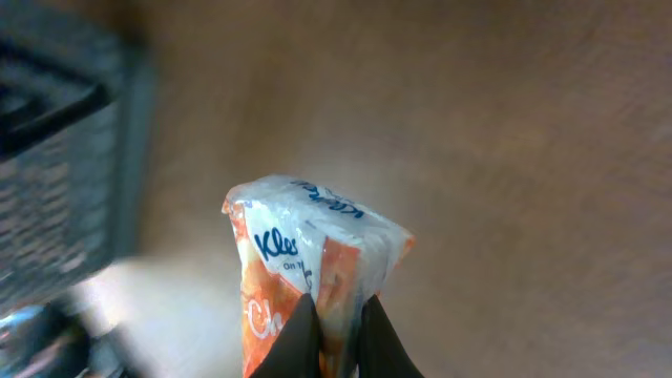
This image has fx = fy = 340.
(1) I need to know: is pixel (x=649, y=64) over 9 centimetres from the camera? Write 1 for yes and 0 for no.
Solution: 1
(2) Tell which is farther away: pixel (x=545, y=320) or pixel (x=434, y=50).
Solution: pixel (x=434, y=50)
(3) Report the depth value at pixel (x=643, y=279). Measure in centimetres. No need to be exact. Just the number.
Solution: 14
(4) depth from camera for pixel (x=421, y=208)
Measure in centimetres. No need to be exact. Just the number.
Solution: 20
